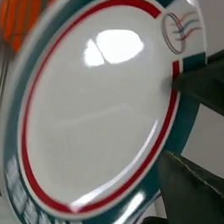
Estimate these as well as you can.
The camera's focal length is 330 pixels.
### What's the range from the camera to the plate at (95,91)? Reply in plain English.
The camera is separated from the plate at (95,91) by 227 millimetres.

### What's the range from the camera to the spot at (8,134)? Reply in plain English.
The camera is separated from the spot at (8,134) by 156 millimetres.

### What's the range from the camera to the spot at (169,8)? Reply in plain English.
The camera is separated from the spot at (169,8) by 234 millimetres.

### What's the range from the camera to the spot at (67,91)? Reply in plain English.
The camera is separated from the spot at (67,91) by 207 millimetres.

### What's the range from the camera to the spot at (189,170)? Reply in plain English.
The camera is separated from the spot at (189,170) by 117 millimetres.

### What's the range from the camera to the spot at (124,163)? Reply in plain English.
The camera is separated from the spot at (124,163) by 266 millimetres.

